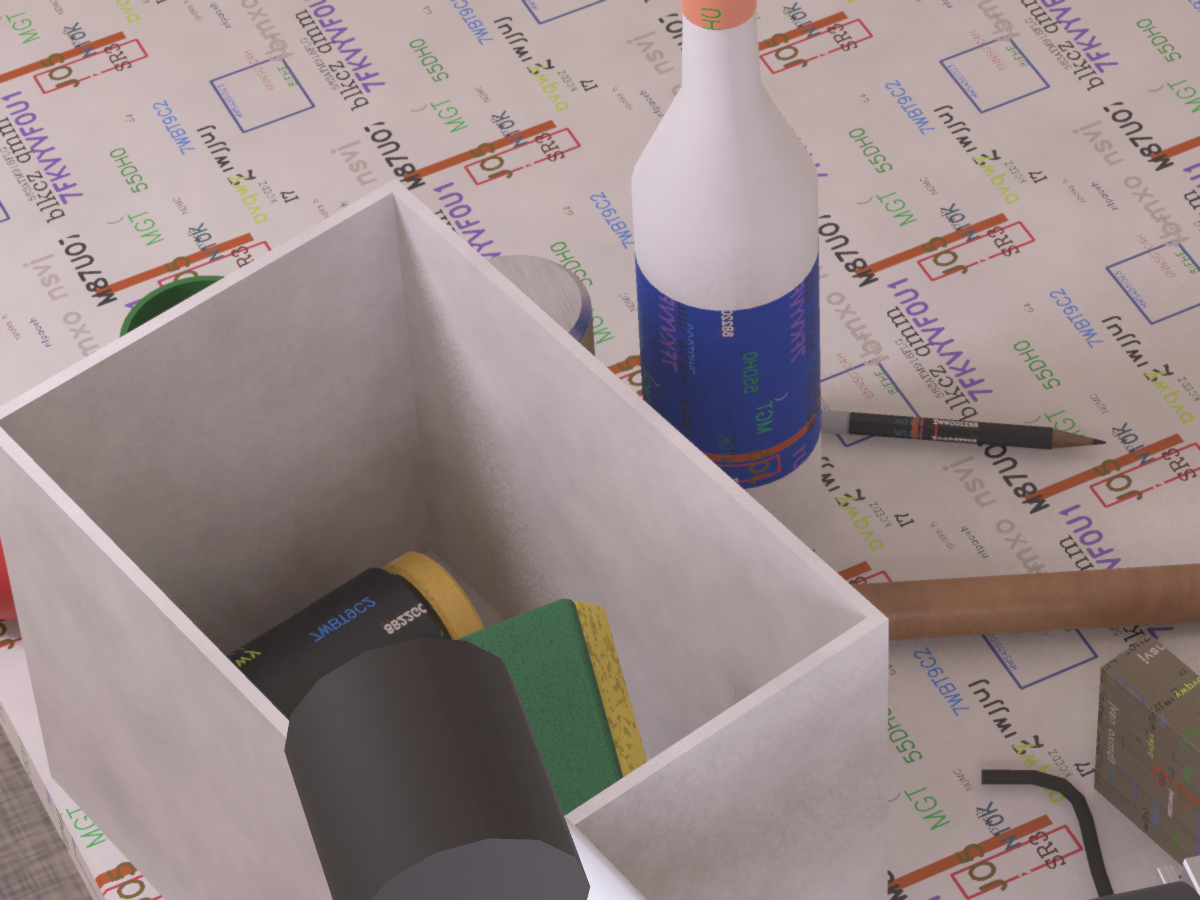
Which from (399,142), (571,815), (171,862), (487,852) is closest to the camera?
(487,852)

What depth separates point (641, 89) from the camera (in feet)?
7.27

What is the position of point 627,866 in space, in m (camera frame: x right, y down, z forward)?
(0.010, 0.150, 1.690)

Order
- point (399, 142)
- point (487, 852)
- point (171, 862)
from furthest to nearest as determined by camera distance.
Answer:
point (399, 142), point (171, 862), point (487, 852)

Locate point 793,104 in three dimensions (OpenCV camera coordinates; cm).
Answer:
(9.1, -16.2, 220.4)

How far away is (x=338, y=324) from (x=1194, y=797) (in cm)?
39.1

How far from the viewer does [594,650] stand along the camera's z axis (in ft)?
5.84

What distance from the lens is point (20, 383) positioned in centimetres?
210.6

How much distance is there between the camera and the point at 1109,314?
6.906ft

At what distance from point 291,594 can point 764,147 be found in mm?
288

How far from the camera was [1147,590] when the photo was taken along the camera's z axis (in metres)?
1.97

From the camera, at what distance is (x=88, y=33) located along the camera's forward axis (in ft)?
7.41

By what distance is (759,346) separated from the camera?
1928 millimetres

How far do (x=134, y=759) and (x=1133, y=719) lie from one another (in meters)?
0.40

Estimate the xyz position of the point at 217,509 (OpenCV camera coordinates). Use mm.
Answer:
(-156, 24, 1912)

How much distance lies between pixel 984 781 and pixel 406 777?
1.936 ft

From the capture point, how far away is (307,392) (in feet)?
6.25

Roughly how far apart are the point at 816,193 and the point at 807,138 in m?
0.29

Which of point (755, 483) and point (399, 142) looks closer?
point (755, 483)

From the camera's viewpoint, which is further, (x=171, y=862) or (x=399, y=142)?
(x=399, y=142)

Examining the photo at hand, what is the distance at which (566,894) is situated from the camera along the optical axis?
1.39 m

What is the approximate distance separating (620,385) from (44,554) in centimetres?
23.1
